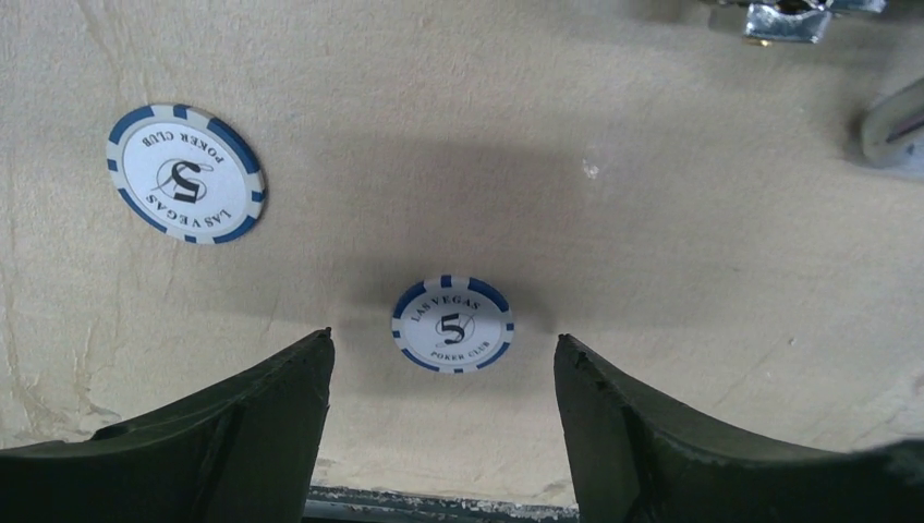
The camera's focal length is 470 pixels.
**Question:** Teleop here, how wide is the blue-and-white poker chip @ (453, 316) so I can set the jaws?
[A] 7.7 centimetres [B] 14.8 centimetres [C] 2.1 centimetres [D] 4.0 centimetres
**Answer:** D

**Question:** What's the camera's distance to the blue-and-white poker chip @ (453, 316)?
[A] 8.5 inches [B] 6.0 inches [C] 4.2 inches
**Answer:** B

